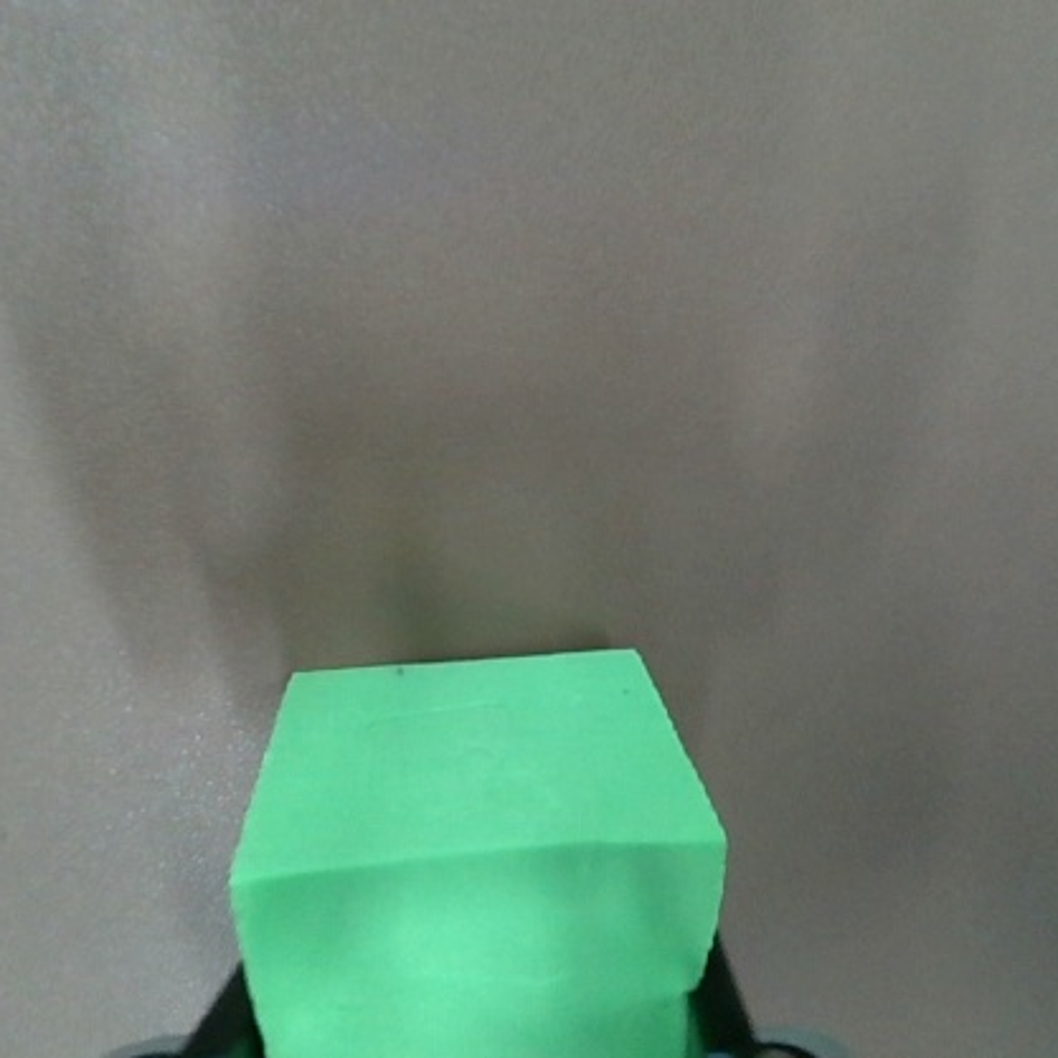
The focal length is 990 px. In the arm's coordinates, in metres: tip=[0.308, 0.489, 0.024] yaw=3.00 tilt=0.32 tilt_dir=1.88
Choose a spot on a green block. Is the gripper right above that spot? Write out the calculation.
Green block: at (480, 868)
Where the gripper would land: (487, 970)
Gap right in the picture ≈ -0.002 m
Gap up in the picture ≈ 0.043 m
Picture right, in the arm's axes = (cos(yaw), sin(yaw)) = (cos(3.00), sin(3.00)) = (-0.990, 0.141)
Picture up, in the arm's axes = (-sin(yaw), cos(yaw)) = (-0.141, -0.990)
Move = gap right × picture right + gap up × picture up = -0.002 × (-0.990, 0.141) + 0.043 × (-0.141, -0.990) = (-0.004, -0.043) m
Target = tip + move = (0.308, 0.489) + (-0.004, -0.043) = (0.304, 0.446) m
Distance to move = √((-0.004)² + (-0.043)²) = 0.043 m
Lined up (within 0.02 m)? 0.043 ≥ 0.02, so no
